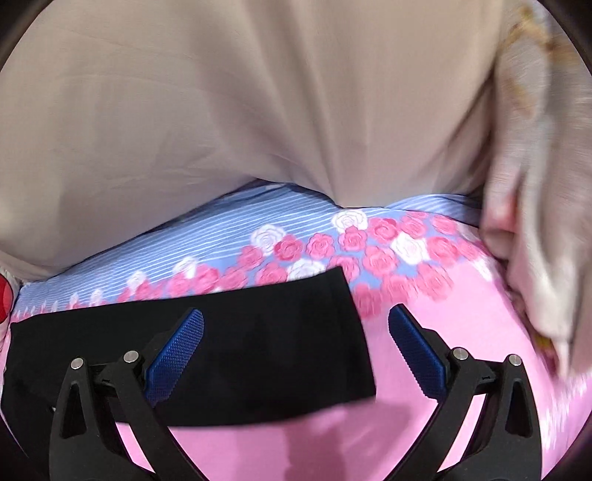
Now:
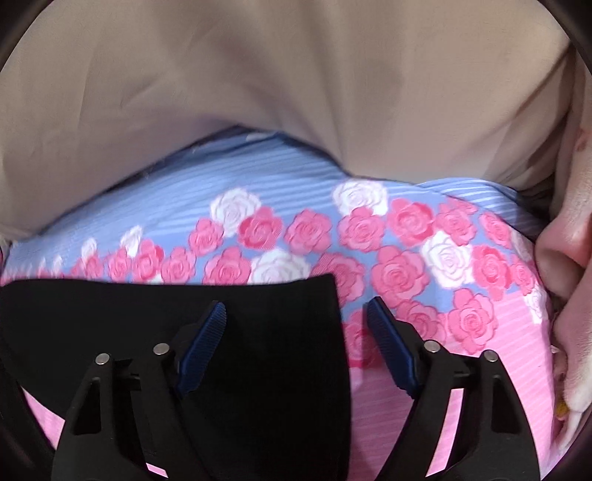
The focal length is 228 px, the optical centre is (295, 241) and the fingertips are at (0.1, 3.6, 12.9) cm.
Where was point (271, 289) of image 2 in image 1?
[301, 282]
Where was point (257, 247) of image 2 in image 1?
[289, 260]
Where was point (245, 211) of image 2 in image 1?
[276, 238]
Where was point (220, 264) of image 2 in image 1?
[265, 273]
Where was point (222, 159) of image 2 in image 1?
[249, 204]
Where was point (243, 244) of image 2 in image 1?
[279, 259]
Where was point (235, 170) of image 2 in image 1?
[262, 211]
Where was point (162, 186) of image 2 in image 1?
[204, 226]
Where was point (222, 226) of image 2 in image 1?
[261, 249]
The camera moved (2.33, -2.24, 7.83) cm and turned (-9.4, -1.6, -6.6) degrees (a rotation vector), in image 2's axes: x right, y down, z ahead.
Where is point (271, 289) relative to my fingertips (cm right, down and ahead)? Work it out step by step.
In image 1: (301, 282)
Lens distortion: small
Corrected for the turn = (301, 282) rotated by (9.4, 1.6, 6.6) degrees = (305, 245)
Disparity in y = 245 - 289 = -44 px
Pixels from centre = 245 - 241 = 4 px
Depth = (focal length · move down - pixels from centre · move ahead) / disparity = (228 · (-2.24) - 4 · 7.83) / (-44) = (-510.72 - 31.32) / (-44) = -542.04 / (-44) = 12.3 cm
Right of the camera = (x - centre x) · depth / focal length = (271 - 295) · 12.3 / 228 = -1.3 cm
Down from the camera = (y - centre y) · depth / focal length = (289 - 241) · 12.3 / 228 = 2.6 cm
Offset = (right, down, depth) - fingertips = (-1.3, 2.6, 12.3) - (0.1, 3.6, 12.9) = (-1.4, -1.0, -0.6) cm
Between the fingers? maybe
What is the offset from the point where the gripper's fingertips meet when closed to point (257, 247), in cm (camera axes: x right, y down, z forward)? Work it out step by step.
In image 1: (289, 260)
Lens distortion: small
Corrected for the turn = (289, 260) rotated by (9.4, 1.6, 6.6) degrees = (295, 222)
Disparity in x = 295 - 257 = 38 px
Pixels from centre = 295 - 295 = 0 px
Depth = (focal length · move right - pixels from centre · move ahead) / disparity = (228 · 2.33 - 0 · 7.83) / 38 = (531.24 - 0) / 38 = 531.24 / 38 = 14.0 cm
Right of the camera = (x - centre x) · depth / focal length = (257 - 295) · 14.0 / 228 = -2.3 cm
Down from the camera = (y - centre y) · depth / focal length = (247 - 241) · 14.0 / 228 = 0.4 cm
Offset = (right, down, depth) - fingertips = (-2.3, 0.4, 14.0) - (0.1, 3.6, 12.9) = (-2.4, -3.2, 1.1) cm
Between the fingers? no
